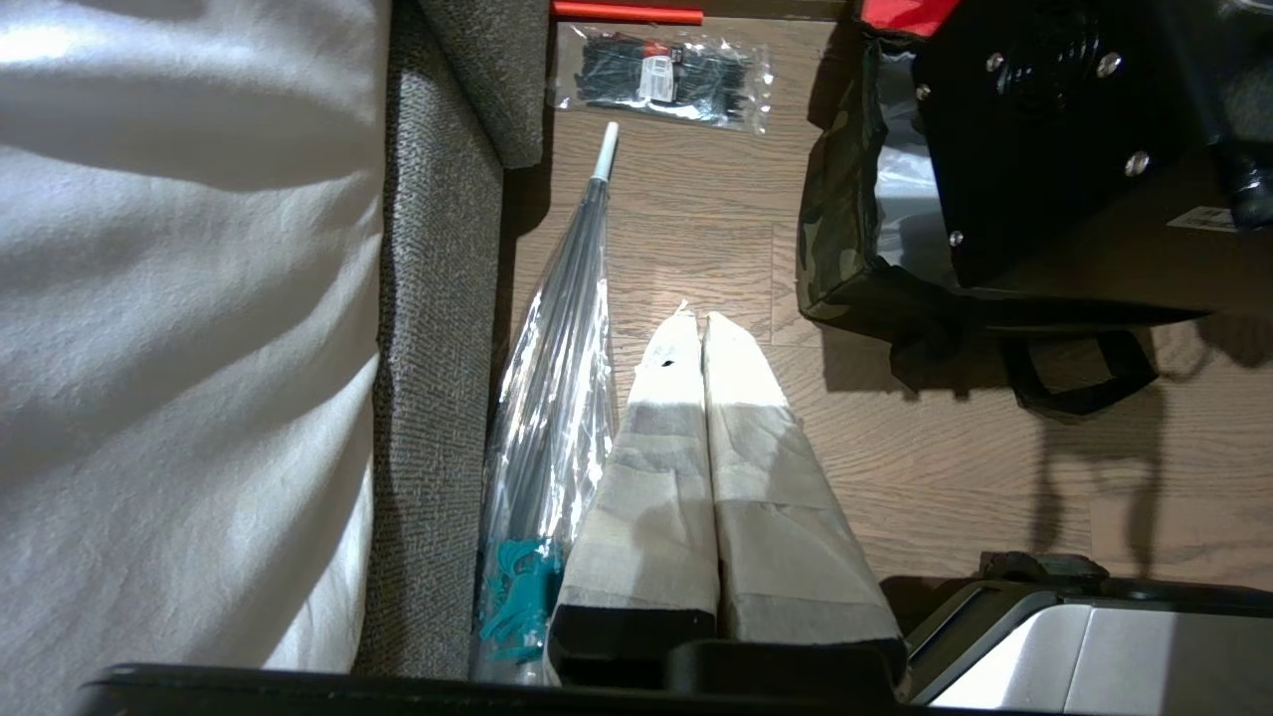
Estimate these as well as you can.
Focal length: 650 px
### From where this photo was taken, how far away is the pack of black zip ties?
Around 71.2 centimetres

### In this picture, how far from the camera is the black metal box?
Around 32.7 centimetres

